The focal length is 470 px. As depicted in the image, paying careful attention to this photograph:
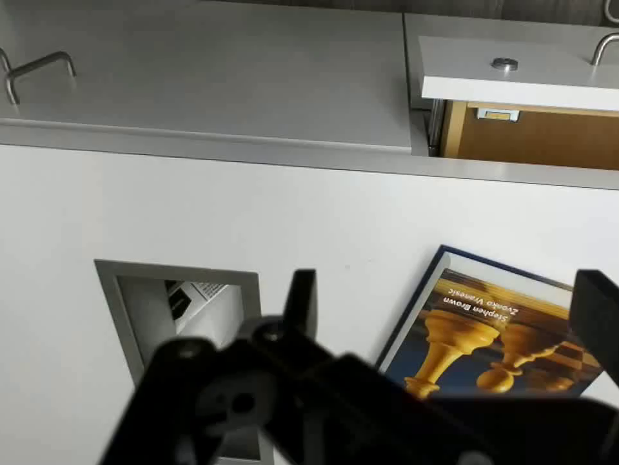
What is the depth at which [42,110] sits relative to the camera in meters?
0.509

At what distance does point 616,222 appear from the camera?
1.282ft

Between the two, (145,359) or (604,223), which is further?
(145,359)

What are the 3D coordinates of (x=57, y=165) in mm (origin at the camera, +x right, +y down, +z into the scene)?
(-218, -59, 435)

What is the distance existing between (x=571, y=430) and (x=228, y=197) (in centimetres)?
37.5

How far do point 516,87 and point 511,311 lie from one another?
0.200 meters

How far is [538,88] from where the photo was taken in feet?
1.320

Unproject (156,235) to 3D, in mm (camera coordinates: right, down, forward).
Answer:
(-144, 3, 465)

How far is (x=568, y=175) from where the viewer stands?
0.389m

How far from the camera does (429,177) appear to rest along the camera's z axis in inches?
15.49

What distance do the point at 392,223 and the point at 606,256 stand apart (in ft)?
0.649

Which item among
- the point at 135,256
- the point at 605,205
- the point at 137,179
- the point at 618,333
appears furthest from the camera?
the point at 135,256

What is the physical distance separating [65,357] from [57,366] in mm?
23

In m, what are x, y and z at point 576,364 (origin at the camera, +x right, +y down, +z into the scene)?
(0.258, 0.128, 0.435)

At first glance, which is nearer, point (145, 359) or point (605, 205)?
point (605, 205)

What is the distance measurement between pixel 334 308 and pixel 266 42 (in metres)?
0.389

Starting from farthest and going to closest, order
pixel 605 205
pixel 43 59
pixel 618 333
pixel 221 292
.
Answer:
pixel 221 292, pixel 43 59, pixel 605 205, pixel 618 333

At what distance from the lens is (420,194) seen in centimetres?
40.4

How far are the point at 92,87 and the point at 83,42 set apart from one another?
0.446ft

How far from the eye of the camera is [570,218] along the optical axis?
0.395m

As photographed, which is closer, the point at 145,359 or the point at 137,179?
the point at 137,179

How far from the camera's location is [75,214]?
1.518 feet

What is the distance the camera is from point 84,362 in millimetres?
590
